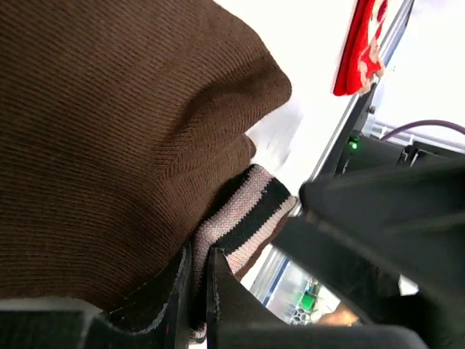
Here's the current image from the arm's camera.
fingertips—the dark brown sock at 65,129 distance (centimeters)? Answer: around 8.3 centimeters
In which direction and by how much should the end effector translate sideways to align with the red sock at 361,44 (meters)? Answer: right by 0.114 meters
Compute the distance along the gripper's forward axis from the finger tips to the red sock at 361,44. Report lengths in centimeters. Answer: around 18.7 centimeters
